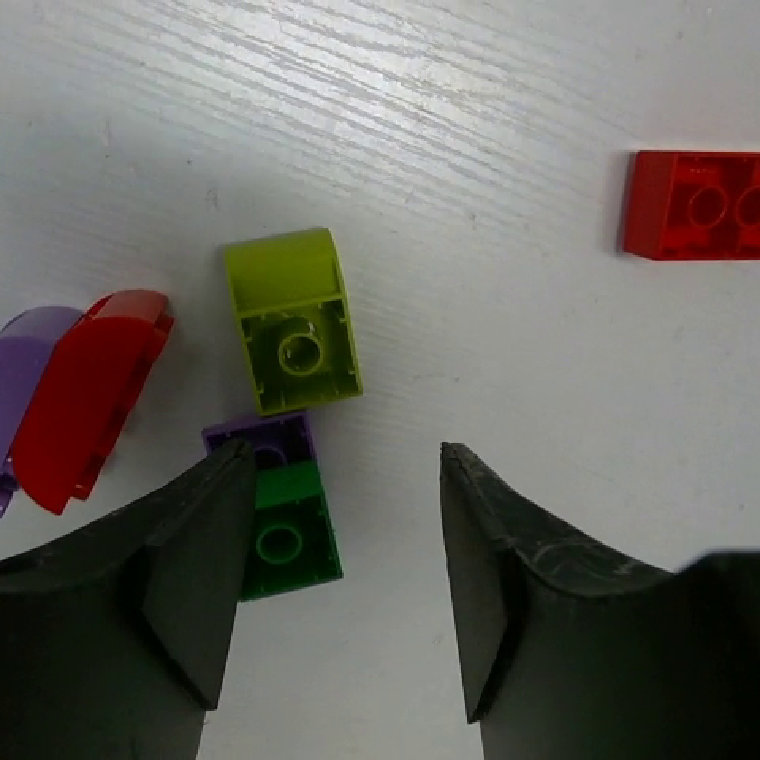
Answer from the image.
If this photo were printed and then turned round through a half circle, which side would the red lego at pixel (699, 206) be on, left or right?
left
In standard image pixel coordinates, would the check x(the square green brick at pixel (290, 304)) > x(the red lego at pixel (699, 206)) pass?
no
